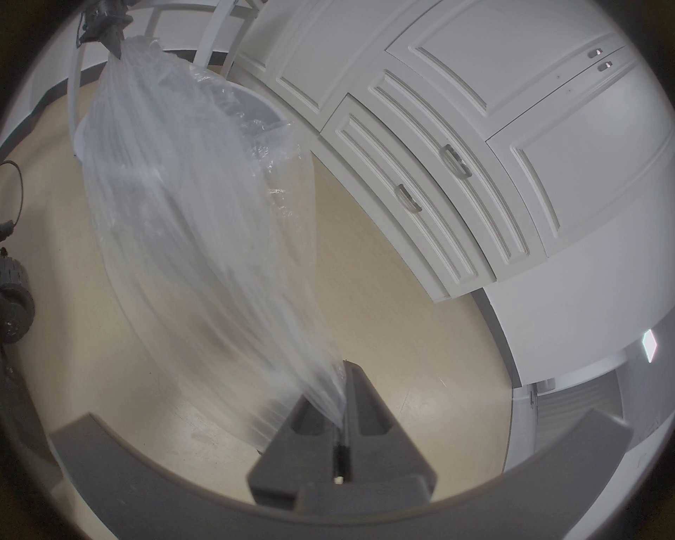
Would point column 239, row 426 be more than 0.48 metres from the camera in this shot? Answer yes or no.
No.
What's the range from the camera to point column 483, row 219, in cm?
Around 44 centimetres.
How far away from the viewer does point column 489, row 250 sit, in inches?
18 inches or so.
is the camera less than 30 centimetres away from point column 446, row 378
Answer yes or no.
No.
